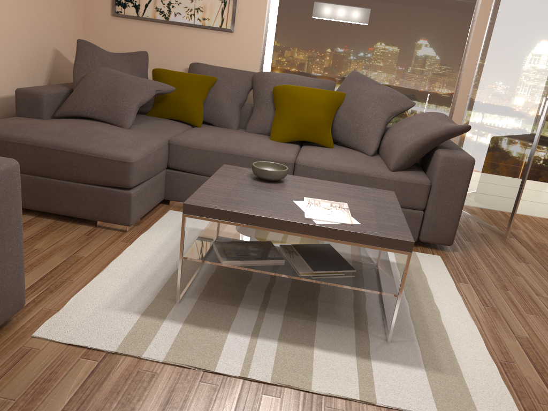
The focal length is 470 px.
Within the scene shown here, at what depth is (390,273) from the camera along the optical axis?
2524 millimetres

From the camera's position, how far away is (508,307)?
9.57 ft

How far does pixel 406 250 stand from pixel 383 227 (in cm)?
17

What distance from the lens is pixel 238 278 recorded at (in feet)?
9.20

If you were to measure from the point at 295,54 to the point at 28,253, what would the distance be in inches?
124

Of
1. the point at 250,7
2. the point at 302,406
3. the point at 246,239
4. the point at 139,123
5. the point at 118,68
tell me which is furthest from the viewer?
the point at 250,7

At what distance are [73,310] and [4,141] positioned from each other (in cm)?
150

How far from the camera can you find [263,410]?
72.2 inches

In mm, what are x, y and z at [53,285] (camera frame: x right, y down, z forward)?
(-1156, 419, 2485)

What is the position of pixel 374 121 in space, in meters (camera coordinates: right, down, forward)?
(0.83, -0.69, 3.90)

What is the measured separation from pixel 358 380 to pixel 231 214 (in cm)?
94

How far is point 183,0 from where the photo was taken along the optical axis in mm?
4708

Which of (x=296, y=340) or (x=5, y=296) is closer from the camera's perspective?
(x=5, y=296)

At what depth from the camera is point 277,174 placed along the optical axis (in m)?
2.79

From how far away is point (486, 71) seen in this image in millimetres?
4452

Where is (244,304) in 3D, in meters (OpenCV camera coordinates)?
(-0.16, 0.53, 2.54)

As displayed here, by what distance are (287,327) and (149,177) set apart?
1606 mm

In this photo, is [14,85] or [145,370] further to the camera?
[14,85]

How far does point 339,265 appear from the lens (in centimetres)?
249

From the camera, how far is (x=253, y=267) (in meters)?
2.38

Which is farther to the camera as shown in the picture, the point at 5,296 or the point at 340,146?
the point at 340,146

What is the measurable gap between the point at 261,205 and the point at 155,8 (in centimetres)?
327

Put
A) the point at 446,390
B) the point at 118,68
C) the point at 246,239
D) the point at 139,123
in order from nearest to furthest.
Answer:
the point at 446,390 → the point at 246,239 → the point at 139,123 → the point at 118,68
